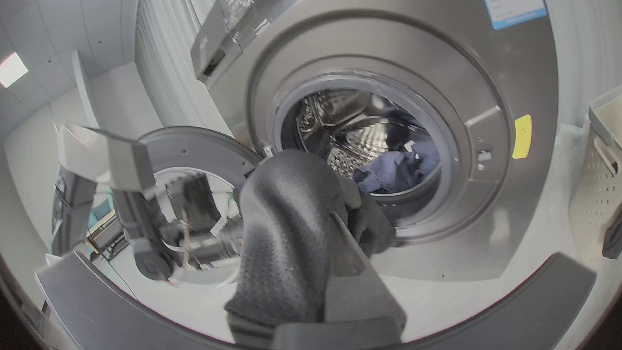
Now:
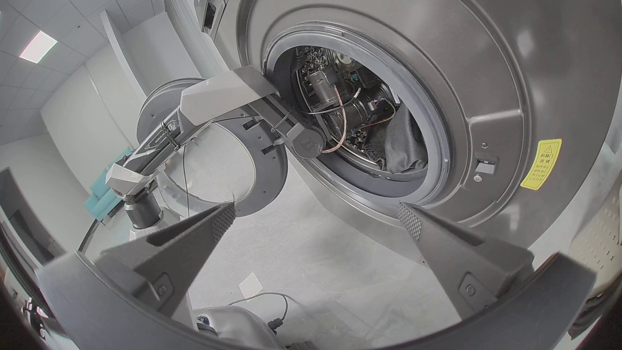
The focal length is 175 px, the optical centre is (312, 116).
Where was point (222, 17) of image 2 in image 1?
[232, 65]
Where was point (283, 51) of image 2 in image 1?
[304, 95]
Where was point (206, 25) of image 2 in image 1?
[204, 72]
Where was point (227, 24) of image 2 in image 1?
[237, 71]
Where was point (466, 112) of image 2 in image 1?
[463, 119]
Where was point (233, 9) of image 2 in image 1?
[250, 57]
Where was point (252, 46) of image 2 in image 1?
[261, 93]
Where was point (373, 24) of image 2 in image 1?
[393, 68]
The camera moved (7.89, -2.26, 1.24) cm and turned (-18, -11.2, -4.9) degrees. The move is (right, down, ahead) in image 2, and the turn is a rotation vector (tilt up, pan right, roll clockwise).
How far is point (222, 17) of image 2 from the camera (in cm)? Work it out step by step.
Match in image 1: (232, 65)
Lens distortion: too large to triangulate
Depth ≈ 26.4 cm
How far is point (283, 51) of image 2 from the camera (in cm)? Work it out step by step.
Match in image 1: (304, 95)
Lens distortion: small
With the camera's turn undone = (304, 95) rotated by (18, 11.2, 4.9) degrees = (344, 35)
Parallax in x = 344 - 283 = 61 px
Pixels from centre = 344 - 312 = 32 px
Depth = (focal length * move right - pixels from centre * move ahead) / parallax = (175 * 7.89 - 32 * 1.24) / 61 = (1380.75 - 39.68) / 61 = 1341.07 / 61 = 22.0 cm
